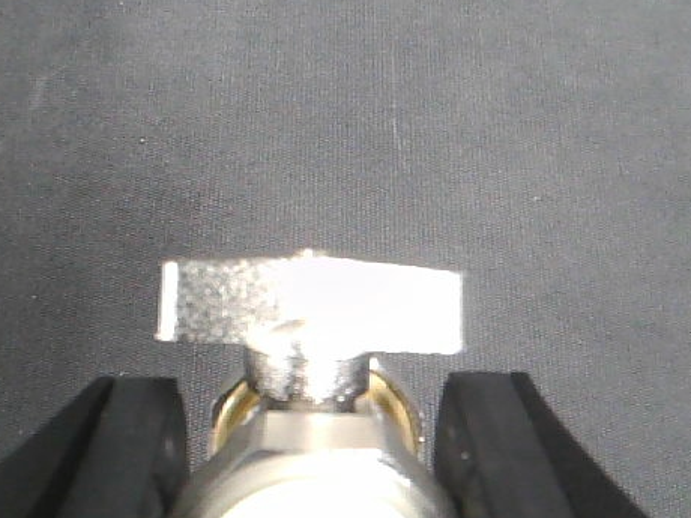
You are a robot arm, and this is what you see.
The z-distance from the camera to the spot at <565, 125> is 37.9 cm.
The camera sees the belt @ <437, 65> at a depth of 38.7 cm.
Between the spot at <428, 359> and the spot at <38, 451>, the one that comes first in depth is the spot at <38, 451>.
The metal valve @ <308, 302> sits 9.3 cm from the camera.
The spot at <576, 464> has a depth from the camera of 8.9 cm.
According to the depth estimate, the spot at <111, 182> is 35.9 cm from the camera.
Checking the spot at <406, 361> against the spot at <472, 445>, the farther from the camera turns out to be the spot at <406, 361>.
